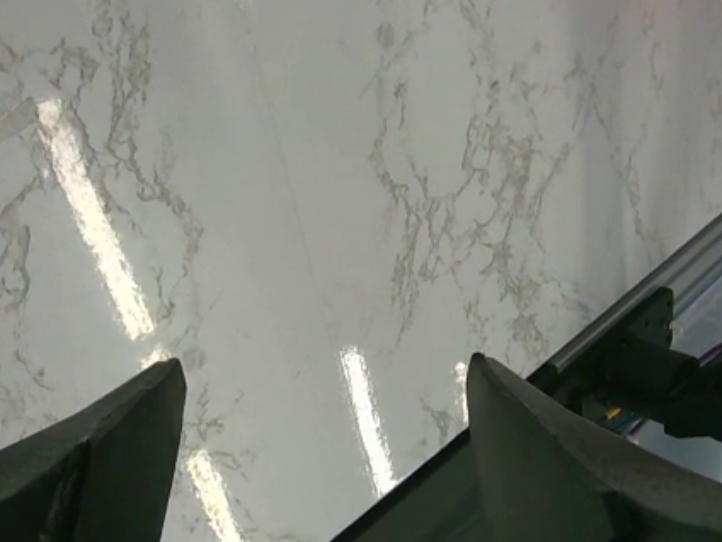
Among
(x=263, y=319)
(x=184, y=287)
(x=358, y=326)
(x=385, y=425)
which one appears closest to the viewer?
(x=184, y=287)

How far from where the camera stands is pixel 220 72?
29.7 centimetres

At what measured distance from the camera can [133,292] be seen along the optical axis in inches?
11.52

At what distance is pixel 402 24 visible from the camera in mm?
360

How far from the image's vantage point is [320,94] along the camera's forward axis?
33.5cm

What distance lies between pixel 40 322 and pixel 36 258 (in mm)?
28

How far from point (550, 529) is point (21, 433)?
250 millimetres

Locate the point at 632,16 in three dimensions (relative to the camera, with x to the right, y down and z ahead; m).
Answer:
(0.201, -0.189, 0.505)

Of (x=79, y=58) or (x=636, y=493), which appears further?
(x=79, y=58)

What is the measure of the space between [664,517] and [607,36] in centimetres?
48.9

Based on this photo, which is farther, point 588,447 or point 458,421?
point 458,421

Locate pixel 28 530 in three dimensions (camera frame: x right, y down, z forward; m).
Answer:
(-0.037, 0.029, 0.071)

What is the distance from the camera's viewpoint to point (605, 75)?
19.67 inches

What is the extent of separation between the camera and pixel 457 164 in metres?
0.41

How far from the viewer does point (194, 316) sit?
1.038 ft

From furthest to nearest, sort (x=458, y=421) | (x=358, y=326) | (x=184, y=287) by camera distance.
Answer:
(x=458, y=421) → (x=358, y=326) → (x=184, y=287)

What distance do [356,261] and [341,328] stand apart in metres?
0.04

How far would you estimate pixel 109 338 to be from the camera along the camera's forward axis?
0.952 feet

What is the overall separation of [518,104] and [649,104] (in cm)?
17.3

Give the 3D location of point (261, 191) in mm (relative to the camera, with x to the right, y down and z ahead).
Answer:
(-49, -39, 325)

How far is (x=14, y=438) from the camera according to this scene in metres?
0.27

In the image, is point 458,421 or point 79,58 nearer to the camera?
point 79,58

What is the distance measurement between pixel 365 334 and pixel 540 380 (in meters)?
0.20
